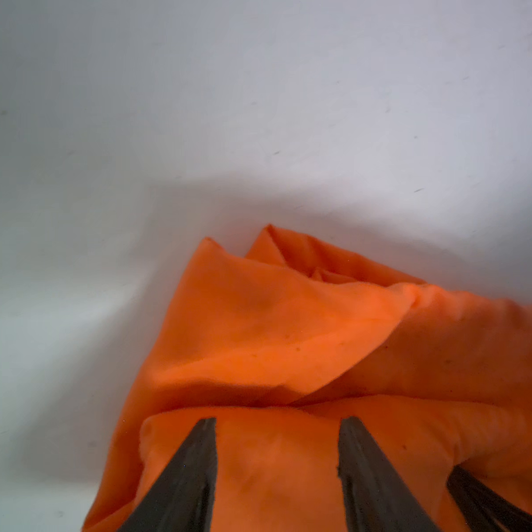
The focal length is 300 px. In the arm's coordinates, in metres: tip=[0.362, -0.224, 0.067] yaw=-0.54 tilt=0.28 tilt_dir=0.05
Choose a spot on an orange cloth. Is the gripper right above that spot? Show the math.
Orange cloth: pixel (299, 329)
Spot straight below the gripper: (267, 374)
Gap right in the image ≈ 0.012 m
Gap up in the image ≈ 0.021 m
Image right, in the arm's axes = (cos(yaw), sin(yaw)) = (cos(-0.54), sin(-0.54)) = (0.858, -0.514)
Image up, in the arm's axes = (-sin(yaw), cos(yaw)) = (0.514, 0.858)
Move = gap right × image right + gap up × image up = 0.012 × (0.858, -0.514) + 0.021 × (0.514, 0.858) = (0.021, 0.012) m
New position = tip + move = (0.362, -0.224) + (0.021, 0.012) = (0.383, -0.212) m
Length of the move = √(0.021² + 0.012²) = 0.024 m
Lined up (within 0.02 m)? 0.024 ≥ 0.02, so no
